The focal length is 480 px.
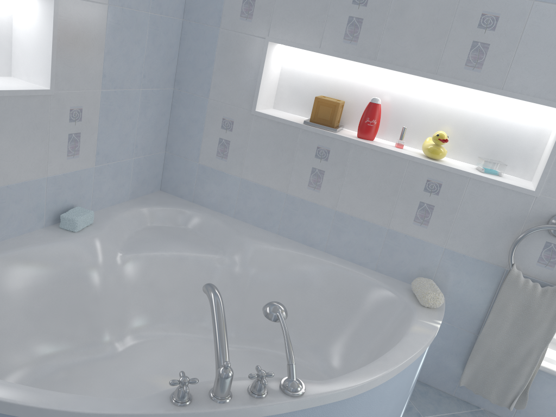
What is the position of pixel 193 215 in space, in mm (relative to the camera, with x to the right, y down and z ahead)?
(-430, 35, 2450)

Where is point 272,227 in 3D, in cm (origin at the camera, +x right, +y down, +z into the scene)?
(-3, 10, 239)

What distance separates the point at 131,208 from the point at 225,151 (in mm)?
532

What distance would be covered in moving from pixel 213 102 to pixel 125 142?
46cm

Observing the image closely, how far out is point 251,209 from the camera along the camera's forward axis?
2.42 meters

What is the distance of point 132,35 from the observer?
2050 mm

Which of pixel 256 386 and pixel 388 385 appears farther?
pixel 388 385

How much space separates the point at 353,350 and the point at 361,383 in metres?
0.67

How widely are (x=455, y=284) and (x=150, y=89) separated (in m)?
1.65

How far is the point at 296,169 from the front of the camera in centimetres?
227

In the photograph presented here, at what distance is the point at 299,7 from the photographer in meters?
2.08

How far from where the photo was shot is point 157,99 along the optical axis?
7.69 feet

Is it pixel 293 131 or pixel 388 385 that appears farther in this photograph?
pixel 293 131

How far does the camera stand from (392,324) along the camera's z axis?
6.66ft

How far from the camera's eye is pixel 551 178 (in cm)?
185

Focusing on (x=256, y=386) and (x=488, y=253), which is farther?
(x=488, y=253)

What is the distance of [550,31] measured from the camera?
1738 mm

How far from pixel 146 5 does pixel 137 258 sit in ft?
3.58

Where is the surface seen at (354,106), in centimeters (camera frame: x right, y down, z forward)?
(36, -48, 228)

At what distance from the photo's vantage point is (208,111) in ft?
7.82

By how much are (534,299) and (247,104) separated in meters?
1.49

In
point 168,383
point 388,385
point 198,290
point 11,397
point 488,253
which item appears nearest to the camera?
point 11,397

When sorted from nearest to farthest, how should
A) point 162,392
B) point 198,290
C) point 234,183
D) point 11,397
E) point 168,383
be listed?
point 11,397 → point 162,392 → point 168,383 → point 198,290 → point 234,183
